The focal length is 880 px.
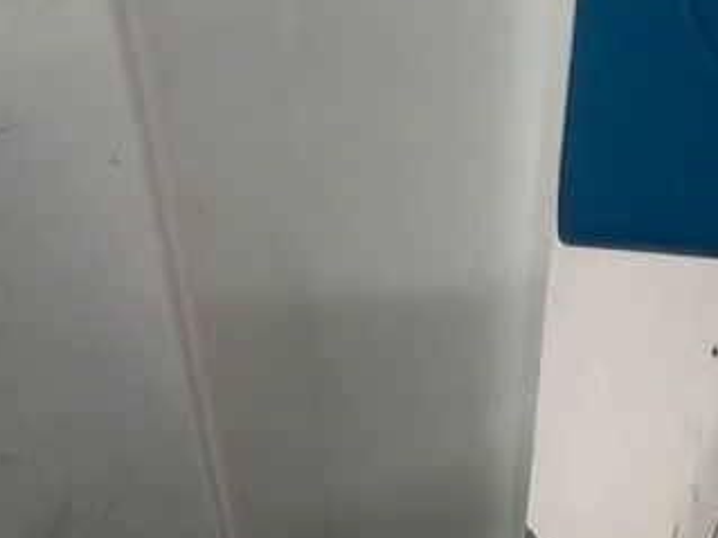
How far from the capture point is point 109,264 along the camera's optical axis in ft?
0.538

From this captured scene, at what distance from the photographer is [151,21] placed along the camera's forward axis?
5.7 cm

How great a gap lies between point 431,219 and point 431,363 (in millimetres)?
12

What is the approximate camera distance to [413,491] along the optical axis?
0.238ft

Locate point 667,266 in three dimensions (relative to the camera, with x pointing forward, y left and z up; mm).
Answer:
(354, -127, 1)

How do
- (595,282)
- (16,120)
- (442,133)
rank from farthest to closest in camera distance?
(595,282) > (16,120) > (442,133)

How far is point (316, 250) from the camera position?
63 millimetres

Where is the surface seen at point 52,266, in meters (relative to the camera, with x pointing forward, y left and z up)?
(0.156, 0.052, 0.000)

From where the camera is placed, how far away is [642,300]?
1.087ft

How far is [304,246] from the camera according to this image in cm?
6.3

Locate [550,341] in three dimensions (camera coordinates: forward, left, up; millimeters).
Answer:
(275, -61, -23)

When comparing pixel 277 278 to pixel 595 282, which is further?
pixel 595 282

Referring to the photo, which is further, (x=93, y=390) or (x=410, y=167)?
(x=93, y=390)

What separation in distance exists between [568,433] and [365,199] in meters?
0.234

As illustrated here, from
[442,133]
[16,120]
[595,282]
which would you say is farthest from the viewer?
[595,282]

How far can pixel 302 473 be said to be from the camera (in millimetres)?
72

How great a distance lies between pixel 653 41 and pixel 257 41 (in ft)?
0.107

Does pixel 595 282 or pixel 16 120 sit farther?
pixel 595 282

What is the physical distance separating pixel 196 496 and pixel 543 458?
0.131 m

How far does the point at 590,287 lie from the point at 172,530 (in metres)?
0.184

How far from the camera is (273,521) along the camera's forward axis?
0.244 feet

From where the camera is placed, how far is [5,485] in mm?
144
